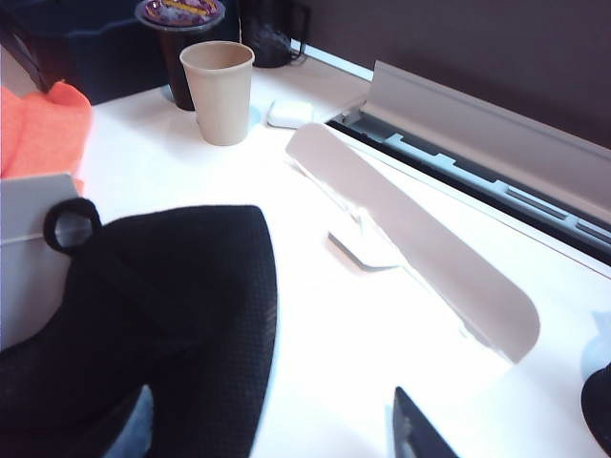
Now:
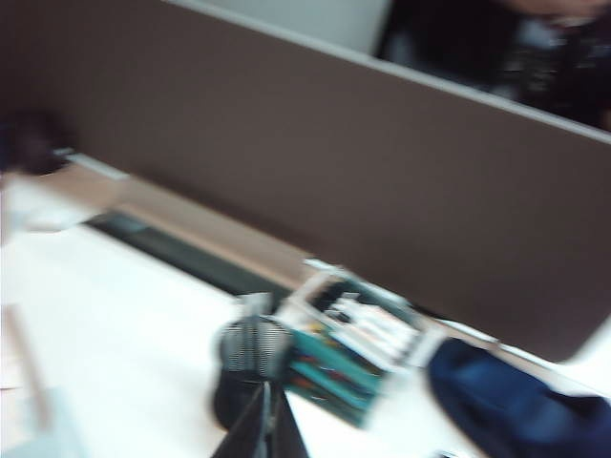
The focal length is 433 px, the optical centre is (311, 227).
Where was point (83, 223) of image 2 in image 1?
[327, 123]
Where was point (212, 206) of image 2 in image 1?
[506, 108]
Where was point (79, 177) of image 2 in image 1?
[318, 74]
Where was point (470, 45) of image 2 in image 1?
out of view
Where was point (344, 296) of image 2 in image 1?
out of view
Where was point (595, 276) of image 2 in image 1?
out of view
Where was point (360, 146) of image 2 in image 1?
out of view
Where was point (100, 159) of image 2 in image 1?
[344, 47]
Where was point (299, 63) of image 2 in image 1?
out of view
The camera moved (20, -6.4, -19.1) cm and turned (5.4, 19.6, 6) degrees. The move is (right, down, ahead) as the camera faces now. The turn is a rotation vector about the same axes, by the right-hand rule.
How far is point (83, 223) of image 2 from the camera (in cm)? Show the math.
In image 1: (327, 123)
Lens distortion: small
Corrected for the turn = (327, 123) rotated by (-5.4, -19.6, -6) degrees = (166, 168)
Disparity in x = 166 - 83 = 83 px
Pixels from centre = 166 - 311 = -145 px
Depth = (focal length * move right - pixels from centre * move ahead) / disparity = (433 * 20 - (-145) * (-19.1)) / 83 = (8660 - 2769.5) / 83 = 5890.5 / 83 = 71.0 cm
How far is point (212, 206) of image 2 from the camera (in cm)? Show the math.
In image 1: (506, 108)
Lens distortion: small
Corrected for the turn = (506, 108) rotated by (-5.4, -19.6, -6) degrees = (334, 149)
Disparity in x = 334 - 212 = 122 px
Pixels from centre = 334 - 311 = 23 px
Depth = (focal length * move right - pixels from centre * move ahead) / disparity = (433 * 20 - 23 * (-19.1)) / 122 = (8660 - (-439.3)) / 122 = 9099.3 / 122 = 74.6 cm
